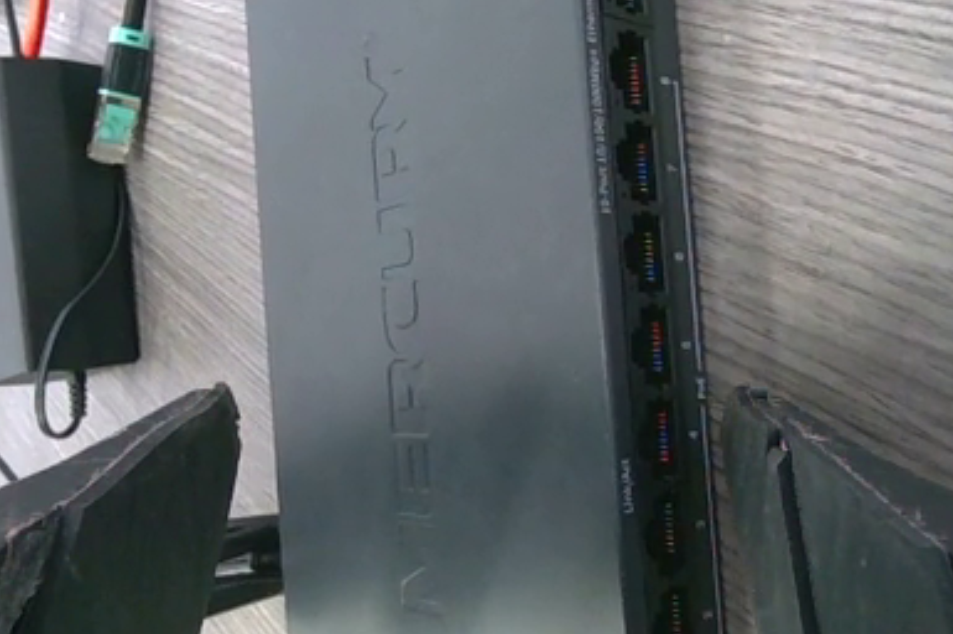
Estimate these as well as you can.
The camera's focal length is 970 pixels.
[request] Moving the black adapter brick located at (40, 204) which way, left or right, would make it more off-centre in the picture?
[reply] left
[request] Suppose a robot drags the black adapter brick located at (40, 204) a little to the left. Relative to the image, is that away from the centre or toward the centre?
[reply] away from the centre
